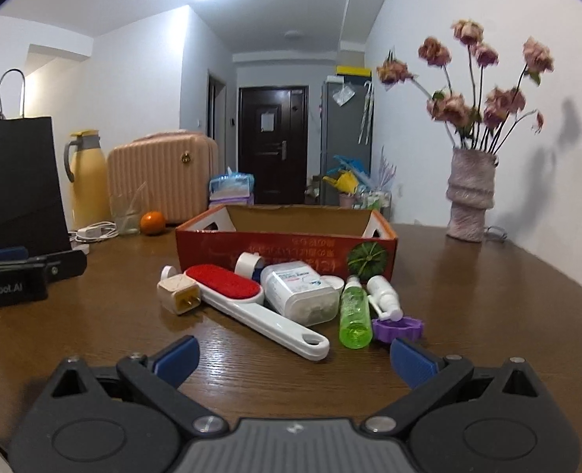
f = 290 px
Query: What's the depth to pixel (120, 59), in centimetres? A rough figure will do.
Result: 246
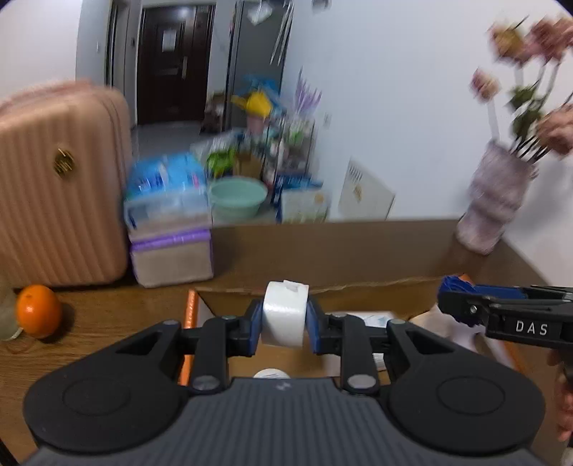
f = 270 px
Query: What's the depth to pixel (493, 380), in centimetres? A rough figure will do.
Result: 5
